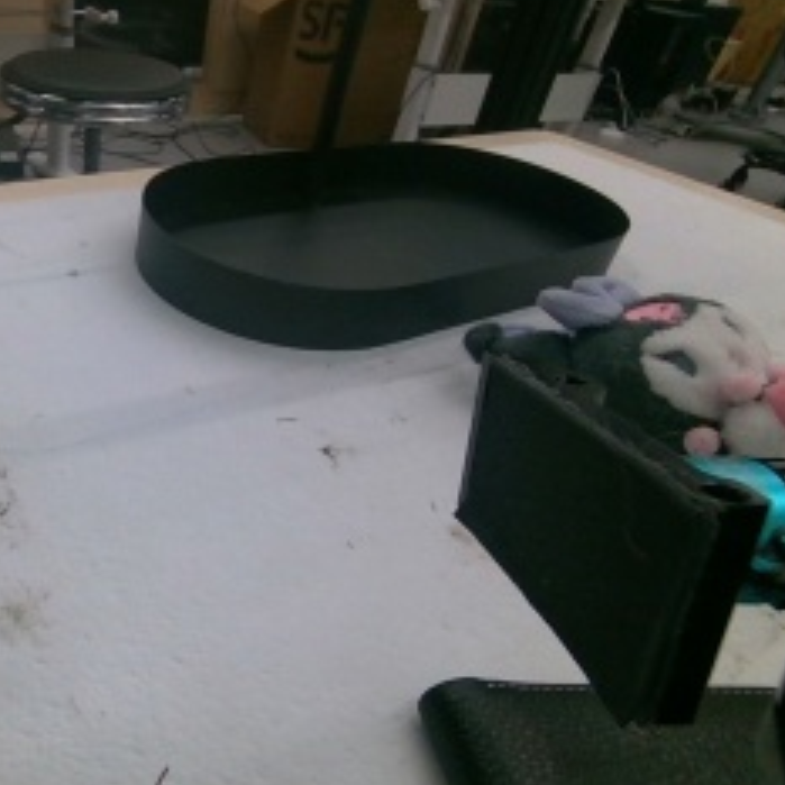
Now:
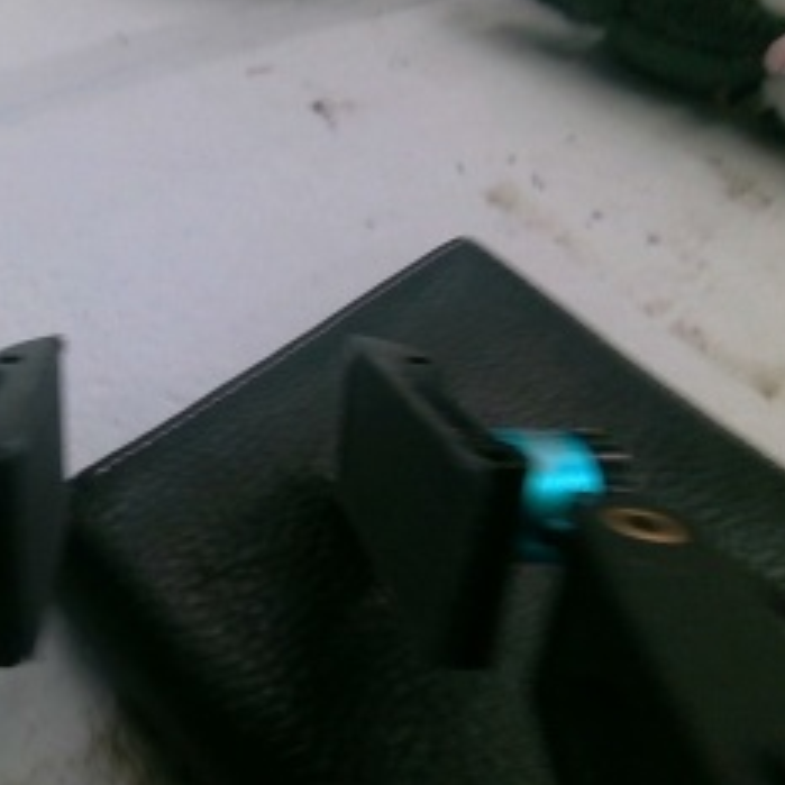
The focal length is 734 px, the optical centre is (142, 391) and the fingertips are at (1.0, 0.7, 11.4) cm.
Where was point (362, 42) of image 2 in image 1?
[371, 401]
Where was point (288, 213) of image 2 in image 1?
[288, 531]
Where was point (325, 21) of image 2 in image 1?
[344, 384]
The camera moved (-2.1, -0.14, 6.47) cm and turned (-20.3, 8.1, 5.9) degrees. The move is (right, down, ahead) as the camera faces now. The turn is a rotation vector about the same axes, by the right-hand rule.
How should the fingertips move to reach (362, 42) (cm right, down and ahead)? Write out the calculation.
Match in image 1: (371, 401)
Lens distortion: small
With the camera's turn undone = (371, 401) rotated by (20.3, -8.1, -5.9) degrees = (257, 115)
Shift in x = 257 - 362 = -105 px
Pixels from centre = 257 - 142 = 115 px
Depth = (focal length * move right - pixels from centre * move ahead) / shift = (734 * (-2.1) - 115 * 6.47) / (-105) = (-1541.4 - 744.05) / (-105) = -2285.45 / (-105) = 21.8 cm
Right of the camera = (x - centre x) * depth / focal length = (362 - 142) * 21.8 / 734 = 6.5 cm
Down from the camera = (y - centre y) * depth / focal length = (42 - 391) * 21.8 / 734 = -10.4 cm
Offset = (right, down, depth) - fingertips = (6.5, -10.4, 21.8) - (1.0, 0.7, 11.4) = (5.5, -11.1, 10.4) cm
Between the fingers? no
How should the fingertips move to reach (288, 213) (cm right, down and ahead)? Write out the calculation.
Match in image 1: (288, 531)
Lens distortion: small
With the camera's turn undone = (288, 531) rotated by (20.3, -8.1, -5.9) degrees = (181, 258)
Shift in x = 181 - 288 = -107 px
Pixels from centre = 181 - 142 = 39 px
Depth = (focal length * move right - pixels from centre * move ahead) / shift = (734 * (-2.1) - 39 * 6.47) / (-107) = (-1541.4 - 252.33) / (-107) = -1793.73 / (-107) = 16.8 cm
Right of the camera = (x - centre x) * depth / focal length = (288 - 142) * 16.8 / 734 = 3.3 cm
Down from the camera = (y - centre y) * depth / focal length = (213 - 391) * 16.8 / 734 = -4.1 cm
Offset = (right, down, depth) - fingertips = (3.3, -4.1, 16.8) - (1.0, 0.7, 11.4) = (2.3, -4.8, 5.4) cm
Between the fingers? no
